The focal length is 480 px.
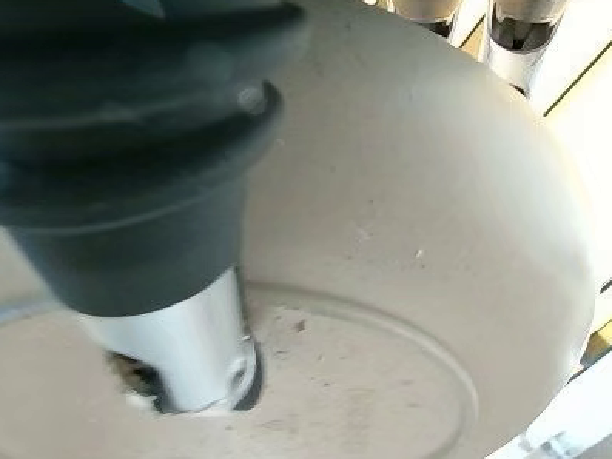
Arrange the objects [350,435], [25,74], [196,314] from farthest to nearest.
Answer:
[350,435]
[196,314]
[25,74]

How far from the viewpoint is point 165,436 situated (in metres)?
0.175

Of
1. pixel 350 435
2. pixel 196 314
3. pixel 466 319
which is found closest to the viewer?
pixel 196 314

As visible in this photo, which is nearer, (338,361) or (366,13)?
(366,13)

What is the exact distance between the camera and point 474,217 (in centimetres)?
10.5

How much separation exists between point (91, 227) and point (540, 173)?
9.7 cm

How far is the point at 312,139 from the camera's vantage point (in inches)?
3.61

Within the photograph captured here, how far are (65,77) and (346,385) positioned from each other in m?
0.113

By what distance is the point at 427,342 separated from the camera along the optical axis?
0.122 meters

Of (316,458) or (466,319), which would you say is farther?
(316,458)

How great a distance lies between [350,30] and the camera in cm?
8.9

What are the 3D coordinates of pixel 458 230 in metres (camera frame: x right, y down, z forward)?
(0.033, 0.000, 0.104)

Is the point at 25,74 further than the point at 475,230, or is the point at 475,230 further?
the point at 475,230

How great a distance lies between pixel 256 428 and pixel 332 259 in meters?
0.091

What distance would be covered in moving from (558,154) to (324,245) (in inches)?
2.64

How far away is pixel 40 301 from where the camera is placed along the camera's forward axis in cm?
10.7

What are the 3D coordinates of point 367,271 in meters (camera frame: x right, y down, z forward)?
(0.013, 0.009, 0.103)

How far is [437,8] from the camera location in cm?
11.5

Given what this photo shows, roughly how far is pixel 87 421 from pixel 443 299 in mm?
126

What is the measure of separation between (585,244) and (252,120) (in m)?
0.107

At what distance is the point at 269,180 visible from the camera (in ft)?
0.335

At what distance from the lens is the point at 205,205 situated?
0.071 metres

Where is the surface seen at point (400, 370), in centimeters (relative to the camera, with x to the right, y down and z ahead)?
(2.6, 4.0, 13.3)
